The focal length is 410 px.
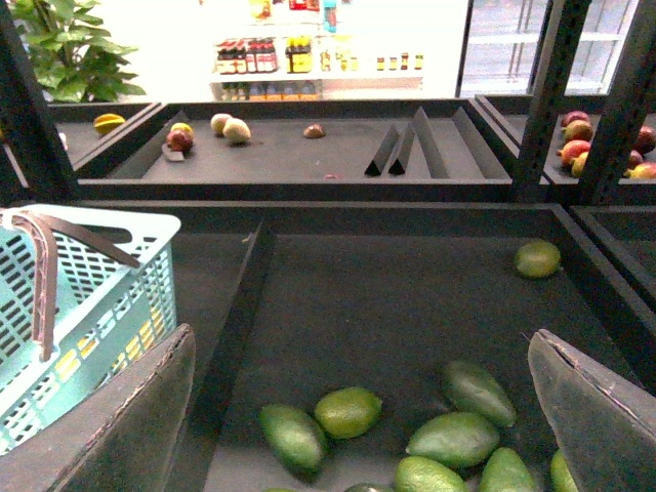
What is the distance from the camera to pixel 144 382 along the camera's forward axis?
0.250ft

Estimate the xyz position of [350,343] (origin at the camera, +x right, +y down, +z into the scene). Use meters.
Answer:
(0.034, 0.145, 0.639)

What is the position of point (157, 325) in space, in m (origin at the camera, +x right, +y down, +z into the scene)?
(-0.233, 0.102, 0.555)

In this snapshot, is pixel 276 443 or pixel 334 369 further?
pixel 334 369

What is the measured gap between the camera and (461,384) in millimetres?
513

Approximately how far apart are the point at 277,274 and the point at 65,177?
55.6cm

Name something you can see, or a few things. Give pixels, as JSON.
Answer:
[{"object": "basket", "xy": [123, 293]}]

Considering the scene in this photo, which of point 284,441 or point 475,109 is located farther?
point 475,109

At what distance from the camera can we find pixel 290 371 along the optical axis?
1.960 feet

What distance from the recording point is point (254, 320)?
68.9 centimetres

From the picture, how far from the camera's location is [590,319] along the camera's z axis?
2.171 ft

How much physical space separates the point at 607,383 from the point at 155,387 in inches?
3.42

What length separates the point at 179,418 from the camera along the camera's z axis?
0.295 ft

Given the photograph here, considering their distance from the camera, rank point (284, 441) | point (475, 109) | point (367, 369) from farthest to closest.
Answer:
point (475, 109) > point (367, 369) > point (284, 441)

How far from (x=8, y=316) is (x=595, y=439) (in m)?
0.74

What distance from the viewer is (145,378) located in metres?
0.08

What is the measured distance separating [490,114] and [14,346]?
1.37m

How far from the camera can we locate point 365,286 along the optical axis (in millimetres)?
757
